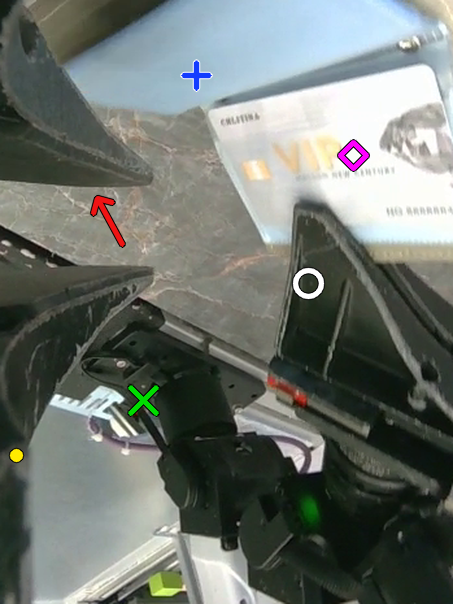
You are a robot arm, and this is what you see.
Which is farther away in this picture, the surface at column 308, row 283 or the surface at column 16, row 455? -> surface at column 308, row 283
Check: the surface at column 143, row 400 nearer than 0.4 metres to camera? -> no
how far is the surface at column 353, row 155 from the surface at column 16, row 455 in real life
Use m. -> 0.167
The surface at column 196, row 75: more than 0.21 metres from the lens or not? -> no
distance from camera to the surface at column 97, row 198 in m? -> 0.349
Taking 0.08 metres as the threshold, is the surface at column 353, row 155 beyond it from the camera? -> yes
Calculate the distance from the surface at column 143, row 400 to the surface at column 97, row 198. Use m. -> 0.237
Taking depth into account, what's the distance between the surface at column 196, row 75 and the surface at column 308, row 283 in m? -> 0.104
